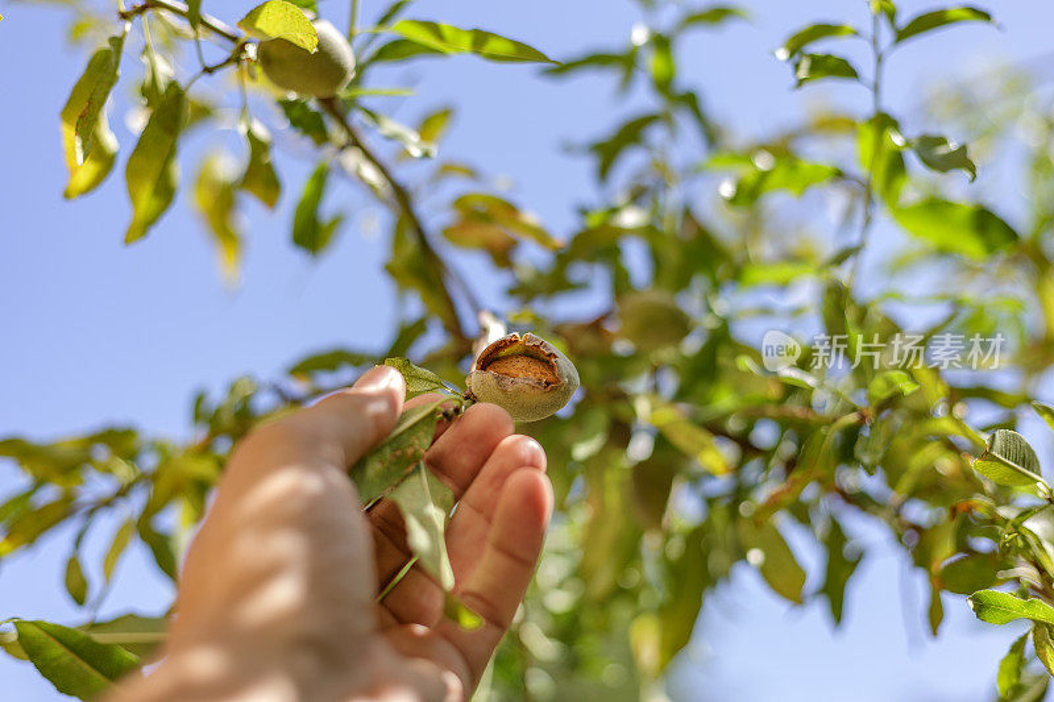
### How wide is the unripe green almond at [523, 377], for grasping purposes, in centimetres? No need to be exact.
3 centimetres.

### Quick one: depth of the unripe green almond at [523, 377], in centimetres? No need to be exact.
37 centimetres.

